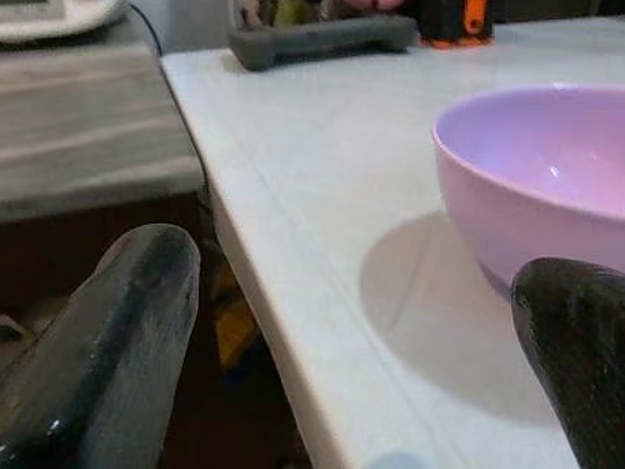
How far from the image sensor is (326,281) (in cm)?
24.2

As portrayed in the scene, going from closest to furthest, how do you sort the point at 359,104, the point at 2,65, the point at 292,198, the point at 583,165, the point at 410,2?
the point at 583,165, the point at 292,198, the point at 359,104, the point at 2,65, the point at 410,2

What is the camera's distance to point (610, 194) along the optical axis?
252 millimetres

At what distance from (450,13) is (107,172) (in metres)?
0.440

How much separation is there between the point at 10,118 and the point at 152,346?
433mm

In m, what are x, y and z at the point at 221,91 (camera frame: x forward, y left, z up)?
(0.509, 0.084, 0.131)

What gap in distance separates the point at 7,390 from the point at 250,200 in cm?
25.7

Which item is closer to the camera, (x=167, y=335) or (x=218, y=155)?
(x=167, y=335)

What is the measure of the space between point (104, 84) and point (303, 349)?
1.318ft

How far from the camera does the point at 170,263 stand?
8.7 centimetres

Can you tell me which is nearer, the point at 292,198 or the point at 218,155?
the point at 292,198

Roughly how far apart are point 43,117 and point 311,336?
0.337m

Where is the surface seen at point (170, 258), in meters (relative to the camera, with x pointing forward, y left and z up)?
(0.088, 0.023, -0.004)

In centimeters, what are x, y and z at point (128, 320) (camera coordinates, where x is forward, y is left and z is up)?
(6.9, 2.3, -1.1)

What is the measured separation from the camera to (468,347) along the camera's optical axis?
0.202 m

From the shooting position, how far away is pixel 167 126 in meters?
0.414

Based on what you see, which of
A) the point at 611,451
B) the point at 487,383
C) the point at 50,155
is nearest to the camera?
the point at 611,451

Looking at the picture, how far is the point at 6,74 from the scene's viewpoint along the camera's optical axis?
1.805 feet

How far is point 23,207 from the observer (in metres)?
0.328

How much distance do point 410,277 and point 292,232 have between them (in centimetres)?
6.8

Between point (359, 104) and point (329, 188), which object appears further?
point (359, 104)

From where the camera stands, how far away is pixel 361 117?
43.4 centimetres

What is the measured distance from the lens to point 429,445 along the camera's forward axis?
0.165m
